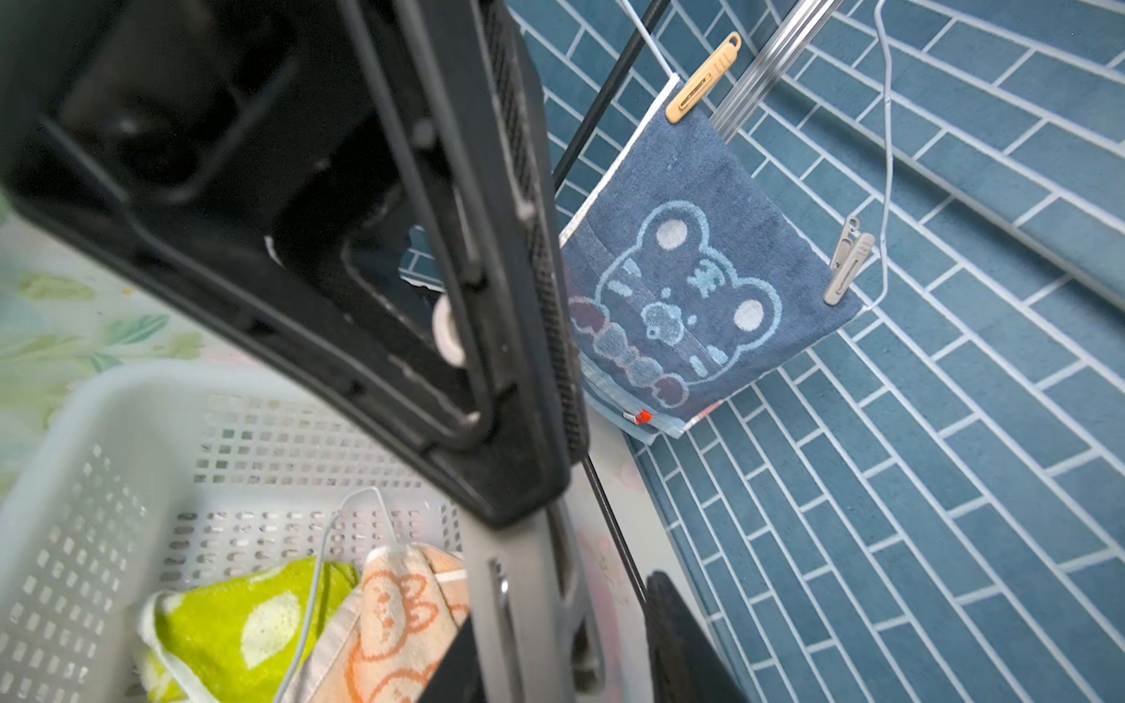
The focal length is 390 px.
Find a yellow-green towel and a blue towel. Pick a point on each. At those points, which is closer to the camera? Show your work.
Yellow-green towel: pixel (217, 633), depth ≈ 24.1 cm
Blue towel: pixel (697, 282), depth ≈ 36.1 cm
Depths: 24.1 < 36.1
Closer to the camera: yellow-green towel
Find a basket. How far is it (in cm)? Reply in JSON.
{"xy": [193, 470], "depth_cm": 27.7}
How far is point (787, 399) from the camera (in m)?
0.525
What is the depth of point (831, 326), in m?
0.356
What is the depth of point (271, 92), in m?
0.051
